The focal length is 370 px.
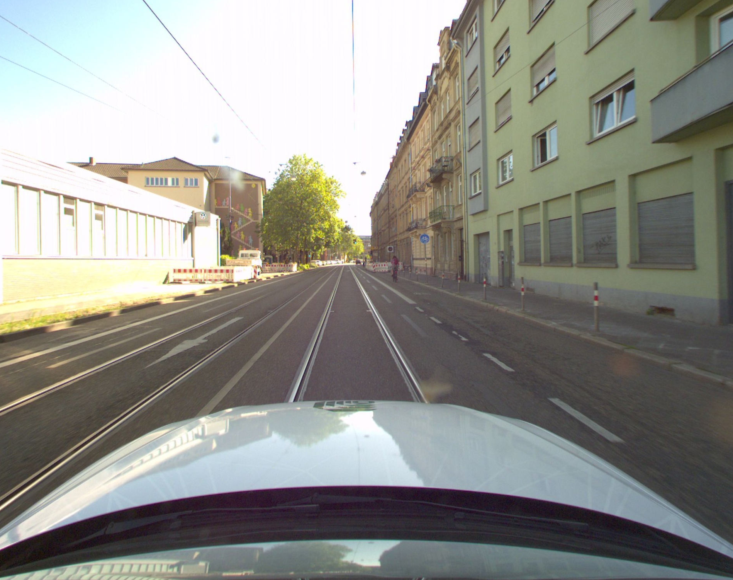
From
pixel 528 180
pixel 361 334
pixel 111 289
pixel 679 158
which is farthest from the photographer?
pixel 111 289

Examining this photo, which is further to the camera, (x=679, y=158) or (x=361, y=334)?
(x=679, y=158)

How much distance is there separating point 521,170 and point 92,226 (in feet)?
66.6

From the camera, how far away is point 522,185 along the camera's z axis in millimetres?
16128

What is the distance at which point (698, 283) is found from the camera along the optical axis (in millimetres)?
8562

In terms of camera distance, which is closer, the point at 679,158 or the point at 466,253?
the point at 679,158

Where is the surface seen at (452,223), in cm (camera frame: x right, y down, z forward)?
(584, -459, 2608)

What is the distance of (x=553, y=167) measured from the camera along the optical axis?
13.7m

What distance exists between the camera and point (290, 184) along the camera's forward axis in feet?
163

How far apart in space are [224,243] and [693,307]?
3921 cm

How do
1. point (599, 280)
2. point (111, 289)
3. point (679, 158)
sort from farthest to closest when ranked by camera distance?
point (111, 289)
point (599, 280)
point (679, 158)

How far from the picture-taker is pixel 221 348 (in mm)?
6583

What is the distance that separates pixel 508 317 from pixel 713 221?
454cm

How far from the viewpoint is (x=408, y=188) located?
44.0m

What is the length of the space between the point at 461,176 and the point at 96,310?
20.7 meters

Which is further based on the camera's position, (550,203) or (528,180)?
(528,180)

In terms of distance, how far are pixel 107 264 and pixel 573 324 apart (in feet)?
68.3

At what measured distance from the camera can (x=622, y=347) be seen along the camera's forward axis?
6767 millimetres

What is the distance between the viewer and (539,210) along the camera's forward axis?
1503cm

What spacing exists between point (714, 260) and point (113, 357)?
11.5 m

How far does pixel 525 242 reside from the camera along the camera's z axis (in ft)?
54.3

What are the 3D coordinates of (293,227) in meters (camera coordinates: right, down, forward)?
(-10.53, -8.79, 52.15)

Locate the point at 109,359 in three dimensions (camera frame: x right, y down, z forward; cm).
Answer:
(-414, 109, 582)
